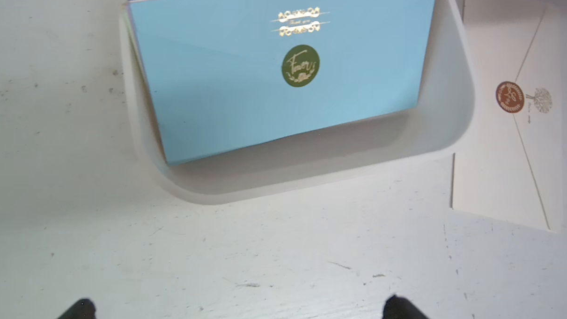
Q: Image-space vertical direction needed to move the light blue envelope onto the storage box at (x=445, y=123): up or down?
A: down
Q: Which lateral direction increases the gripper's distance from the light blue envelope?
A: left
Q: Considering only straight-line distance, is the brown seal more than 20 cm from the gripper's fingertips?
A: yes
